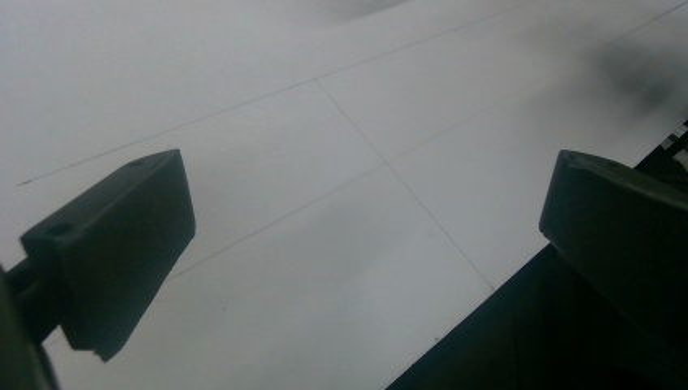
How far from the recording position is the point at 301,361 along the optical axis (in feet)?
0.577

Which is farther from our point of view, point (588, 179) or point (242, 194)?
point (242, 194)

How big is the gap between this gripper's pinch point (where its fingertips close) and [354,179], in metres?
0.130

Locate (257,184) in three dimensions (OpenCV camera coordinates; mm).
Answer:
(-55, -7, 222)

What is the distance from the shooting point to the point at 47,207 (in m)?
0.193

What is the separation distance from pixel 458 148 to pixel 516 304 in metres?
0.117

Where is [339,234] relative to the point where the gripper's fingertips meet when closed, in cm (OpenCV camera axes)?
(-0.7, 2.9, 10.7)

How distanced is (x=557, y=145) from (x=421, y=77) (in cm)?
12.6

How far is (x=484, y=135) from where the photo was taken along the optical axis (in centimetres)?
28.0

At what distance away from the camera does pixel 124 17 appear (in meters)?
0.277

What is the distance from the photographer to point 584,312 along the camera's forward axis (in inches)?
8.79

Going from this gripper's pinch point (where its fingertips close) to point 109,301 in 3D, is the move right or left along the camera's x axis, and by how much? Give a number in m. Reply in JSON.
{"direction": "left", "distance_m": 0.046}

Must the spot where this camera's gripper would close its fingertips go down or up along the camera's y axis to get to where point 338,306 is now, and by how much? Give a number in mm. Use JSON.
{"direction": "down", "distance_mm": 65}

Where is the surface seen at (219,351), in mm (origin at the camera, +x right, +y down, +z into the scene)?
(-61, 77, 172)

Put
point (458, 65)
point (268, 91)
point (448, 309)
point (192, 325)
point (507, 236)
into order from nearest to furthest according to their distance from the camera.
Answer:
point (192, 325) → point (448, 309) → point (507, 236) → point (268, 91) → point (458, 65)

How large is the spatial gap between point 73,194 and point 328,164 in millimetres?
150

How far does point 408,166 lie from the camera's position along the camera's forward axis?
0.823 ft

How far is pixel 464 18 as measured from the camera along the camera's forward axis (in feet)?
1.182

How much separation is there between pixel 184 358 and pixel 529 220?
0.752 feet

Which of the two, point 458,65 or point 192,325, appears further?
point 458,65

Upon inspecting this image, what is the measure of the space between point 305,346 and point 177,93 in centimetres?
19.2

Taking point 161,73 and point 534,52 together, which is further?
point 534,52

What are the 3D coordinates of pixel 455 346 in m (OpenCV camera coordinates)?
(0.061, 0.084, 0.194)

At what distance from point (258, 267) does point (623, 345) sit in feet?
0.725

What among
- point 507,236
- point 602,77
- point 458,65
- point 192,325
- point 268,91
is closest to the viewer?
point 192,325

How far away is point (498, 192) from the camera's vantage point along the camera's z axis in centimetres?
25.4

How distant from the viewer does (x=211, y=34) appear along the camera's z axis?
284mm
